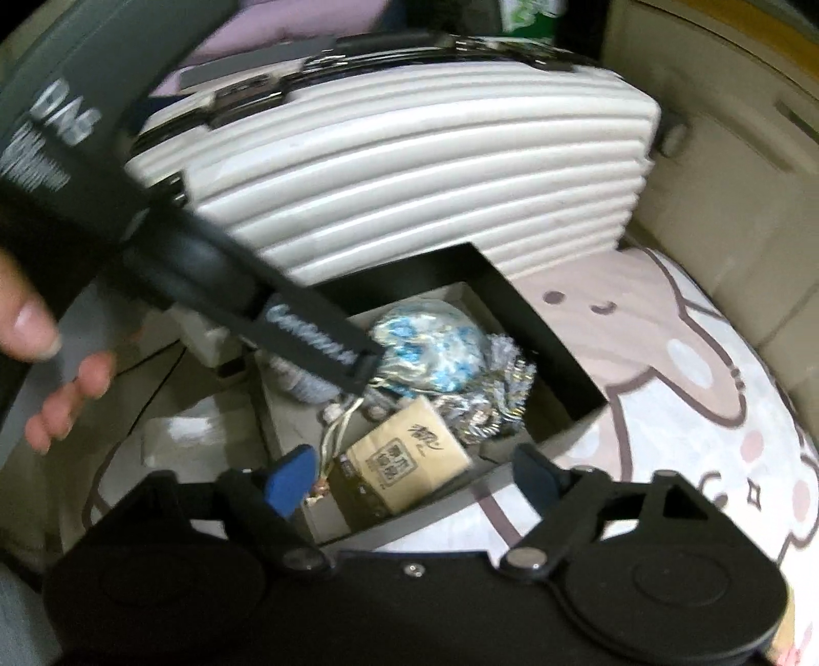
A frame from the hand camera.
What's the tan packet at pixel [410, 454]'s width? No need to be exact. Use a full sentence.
The span of the tan packet at pixel [410, 454] from edge to edge is 6 cm.
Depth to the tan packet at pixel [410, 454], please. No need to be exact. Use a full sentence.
Along the camera's viewing axis, the tan packet at pixel [410, 454] is 23 cm out.
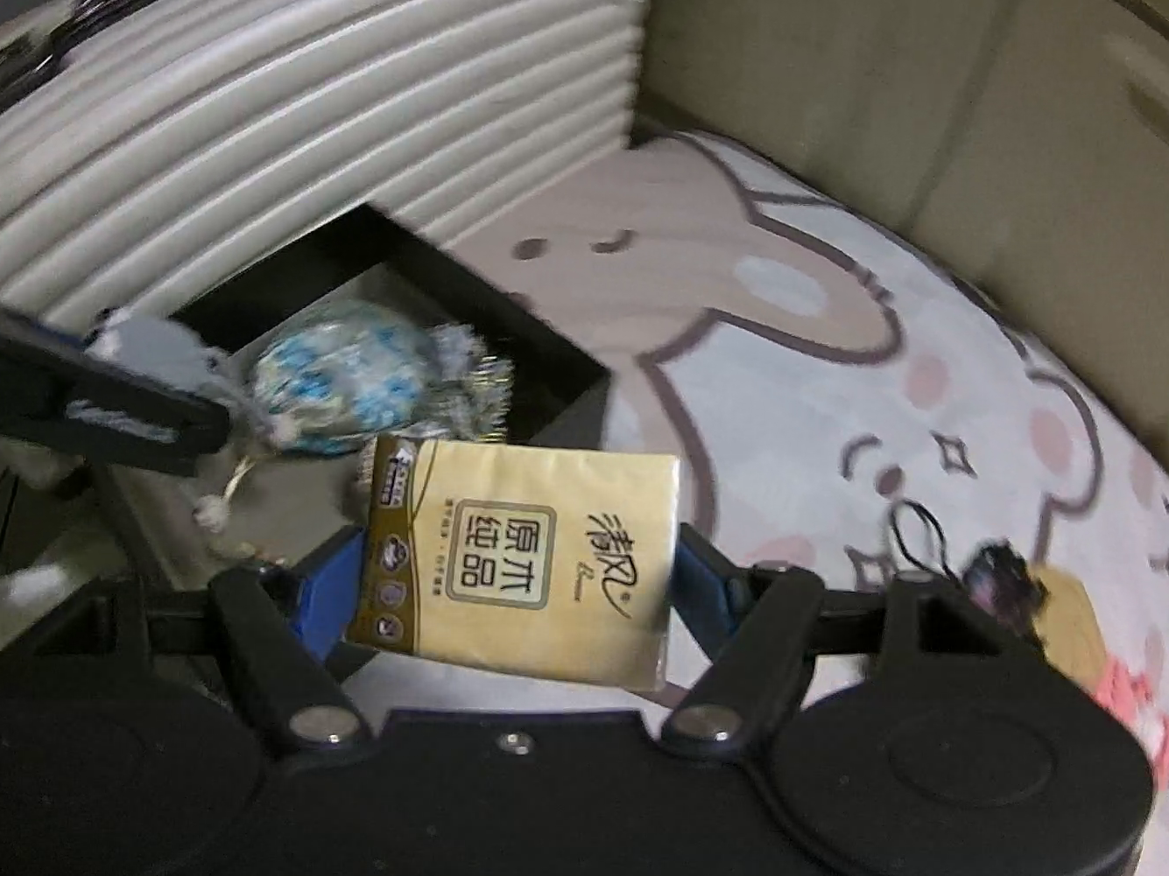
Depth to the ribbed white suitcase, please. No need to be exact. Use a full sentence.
Along the camera's viewing axis, the ribbed white suitcase is 31 cm out.
